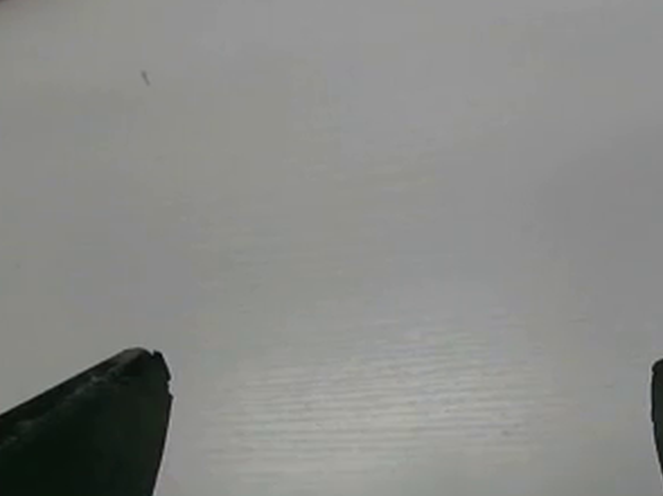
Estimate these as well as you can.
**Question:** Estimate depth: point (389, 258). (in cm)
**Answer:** about 32.6 cm

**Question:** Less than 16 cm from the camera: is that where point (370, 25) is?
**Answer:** no

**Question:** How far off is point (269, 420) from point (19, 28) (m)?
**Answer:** about 0.199 m

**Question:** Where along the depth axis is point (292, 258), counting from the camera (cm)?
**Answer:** about 33.5 cm

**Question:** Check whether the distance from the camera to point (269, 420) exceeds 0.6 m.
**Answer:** no

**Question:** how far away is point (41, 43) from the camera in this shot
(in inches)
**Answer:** about 15.1 in

